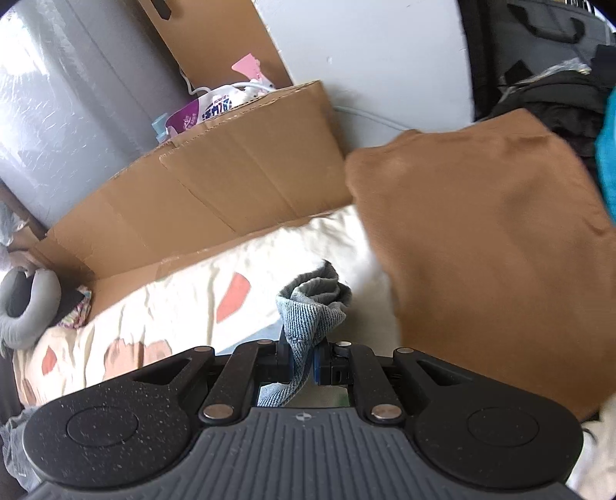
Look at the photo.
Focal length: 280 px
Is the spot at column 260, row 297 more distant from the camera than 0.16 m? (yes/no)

Yes

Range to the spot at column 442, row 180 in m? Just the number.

0.23

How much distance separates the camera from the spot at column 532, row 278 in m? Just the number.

0.17

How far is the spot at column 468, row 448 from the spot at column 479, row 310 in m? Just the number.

0.16

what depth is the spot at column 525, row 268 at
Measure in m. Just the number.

0.17

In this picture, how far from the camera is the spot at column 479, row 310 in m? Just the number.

0.17

